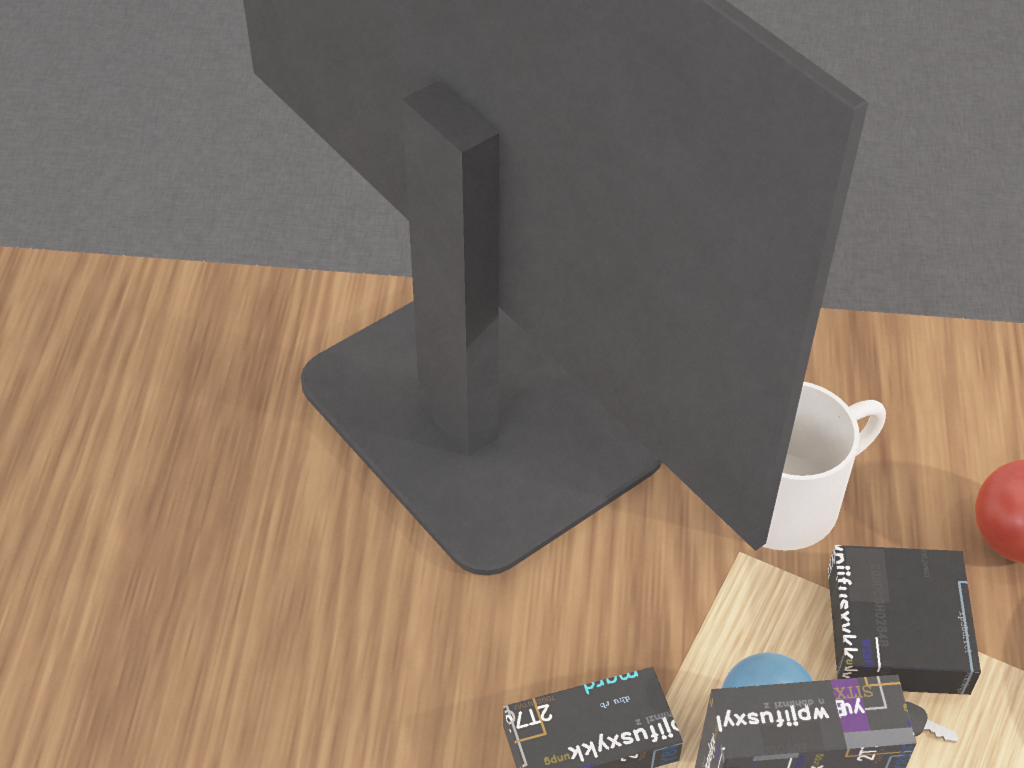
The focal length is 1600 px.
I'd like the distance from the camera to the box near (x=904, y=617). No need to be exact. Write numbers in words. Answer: ninety-seven centimetres
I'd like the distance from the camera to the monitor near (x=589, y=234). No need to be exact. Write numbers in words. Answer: eighty-four centimetres
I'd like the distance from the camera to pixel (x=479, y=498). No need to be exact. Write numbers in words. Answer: one hundred four centimetres
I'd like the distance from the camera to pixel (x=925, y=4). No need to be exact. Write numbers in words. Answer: two hundred sixty-eight centimetres
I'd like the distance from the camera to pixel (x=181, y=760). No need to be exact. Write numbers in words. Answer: ninety-four centimetres
